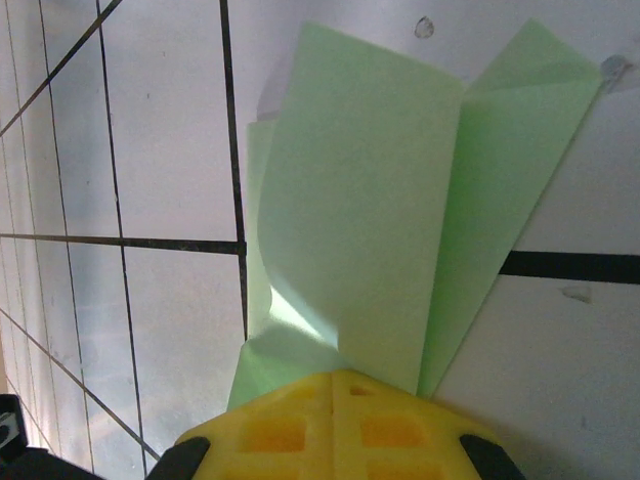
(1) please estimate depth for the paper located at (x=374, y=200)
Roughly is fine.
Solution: Roughly 8 centimetres from the viewpoint.
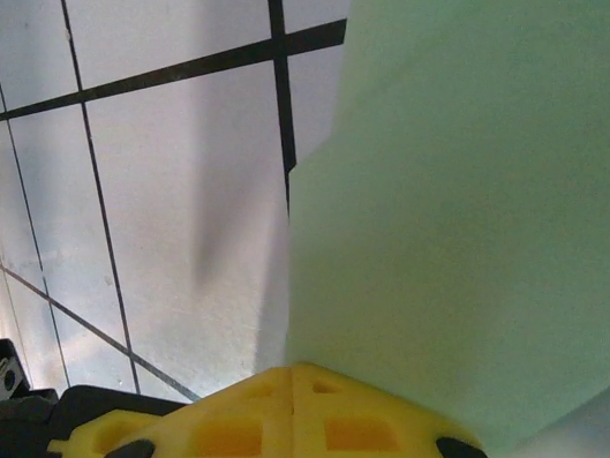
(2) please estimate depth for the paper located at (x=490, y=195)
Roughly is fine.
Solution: Roughly 7 centimetres from the viewpoint.
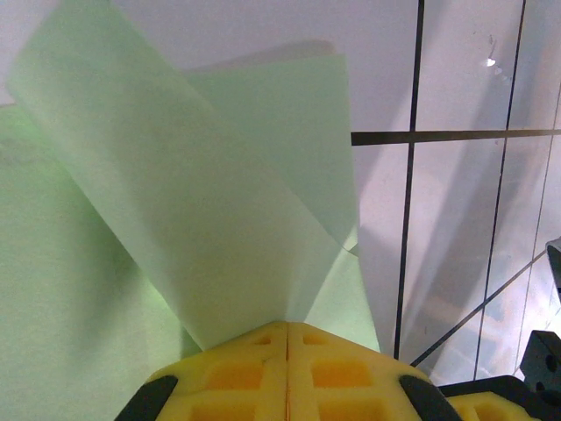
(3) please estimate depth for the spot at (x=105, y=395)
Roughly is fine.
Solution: Roughly 7 centimetres from the viewpoint.
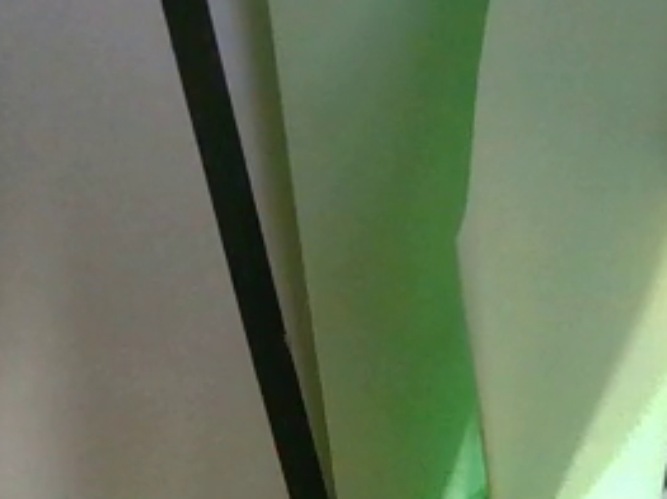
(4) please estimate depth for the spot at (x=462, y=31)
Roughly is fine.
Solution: Roughly 10 centimetres from the viewpoint.
